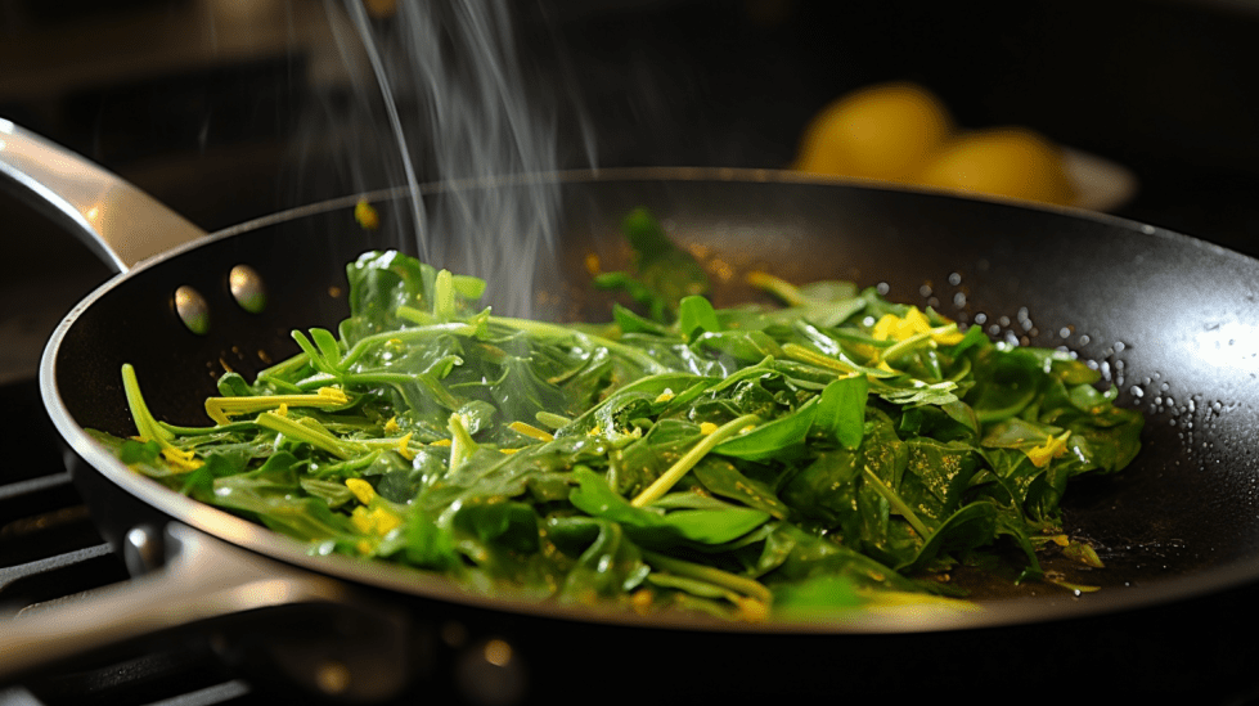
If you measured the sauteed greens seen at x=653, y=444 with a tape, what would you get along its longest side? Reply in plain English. The length of the sauteed greens seen at x=653, y=444 is about 9 inches.
